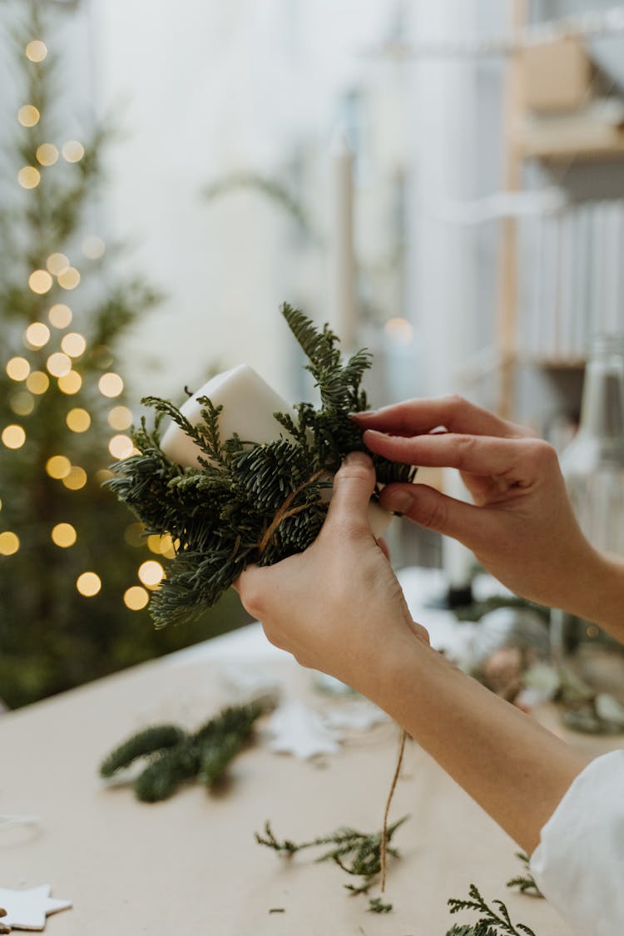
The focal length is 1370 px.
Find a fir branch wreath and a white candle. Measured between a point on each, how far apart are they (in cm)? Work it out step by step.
Fir branch wreath: pixel (247, 479), depth ≈ 72.7 cm
White candle: pixel (242, 420), depth ≈ 75.4 cm
Gap across the image ≈ 3.2 cm
Depth gap = 75.4 − 72.7 = 2.7 cm
Straight-line distance = √(gap across the image² + depth gap²) = √(3.2² + 2.7²) = 4.2 cm
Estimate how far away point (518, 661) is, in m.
1.005
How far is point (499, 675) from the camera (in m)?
0.990
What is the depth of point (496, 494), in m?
0.865
